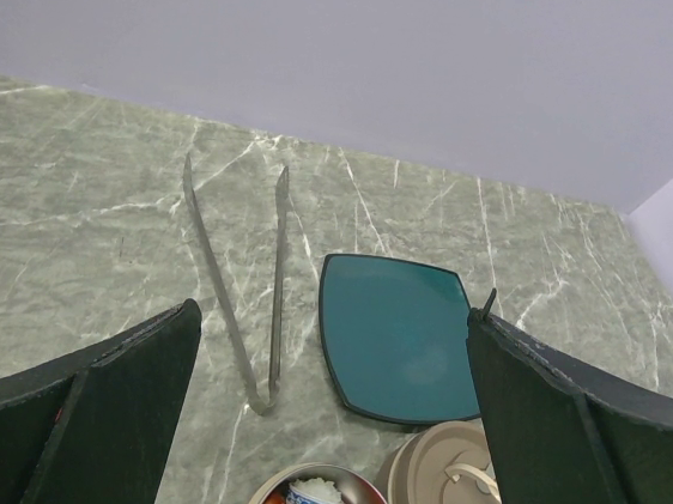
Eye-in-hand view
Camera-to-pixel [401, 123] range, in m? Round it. ~0.65m
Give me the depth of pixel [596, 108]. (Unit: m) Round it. ~0.68m
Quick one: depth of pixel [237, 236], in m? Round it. ~0.49m
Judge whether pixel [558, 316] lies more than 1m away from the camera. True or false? false
